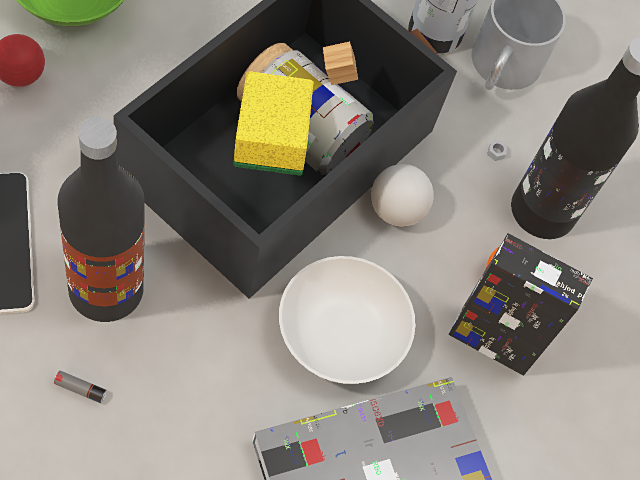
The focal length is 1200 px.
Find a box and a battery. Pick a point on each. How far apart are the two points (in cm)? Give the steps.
Box: pixel (520, 304), depth ~ 112.9 cm
Battery: pixel (80, 386), depth ~ 115.7 cm
Difference across the image ~ 42.8 cm
Depth difference = 115.7 - 112.9 = 2.8 cm
Straight-line distance = sqrt(difference across the image**2 + depth difference**2) = sqrt(42.8**2 + 2.8**2) = 42.9 cm
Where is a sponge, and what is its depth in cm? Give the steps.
Position in the image: (273, 123)
Edge pixels: (239, 118), (308, 128)
Apparent size = sqrt((308 - 239)**2 + (128 - 118)**2) = 70 px
Real size ~ 6.8 cm
Distance = focal length * real size / apparent size = 1200 * 6.8 / 70 = 116.6 cm
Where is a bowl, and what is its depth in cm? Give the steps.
Position in the image: (347, 319)
Edge pixels: (279, 320), (414, 320)
Apparent size = 414 - 279 = 135 px
Real size ~ 13.7 cm
Distance = focal length * real size / apparent size = 1200 * 13.7 / 135 = 121.8 cm
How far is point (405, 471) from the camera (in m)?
1.15
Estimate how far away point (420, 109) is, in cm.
124.7
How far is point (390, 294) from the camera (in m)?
1.23
